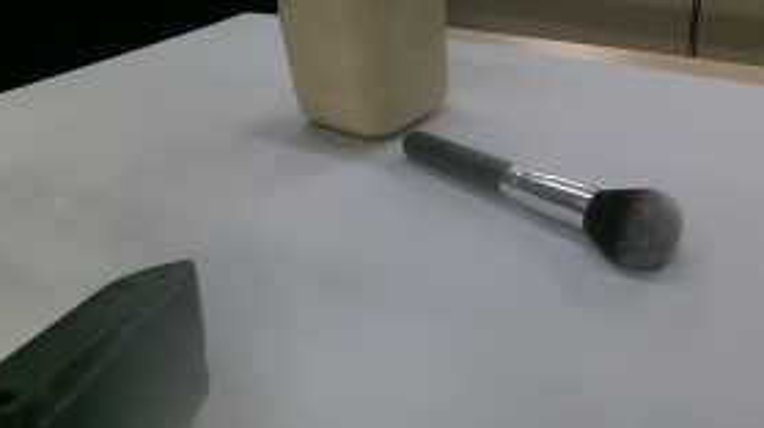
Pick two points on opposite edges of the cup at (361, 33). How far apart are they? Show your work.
Actual size ≈ 9.6 cm
Opposite edges: (287, 46), (444, 20)
Apparent size = √((444 - 287)² + (46 - 20)²) = 159 px
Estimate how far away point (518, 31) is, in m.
1.654
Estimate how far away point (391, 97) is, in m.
0.355
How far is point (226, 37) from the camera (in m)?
0.599
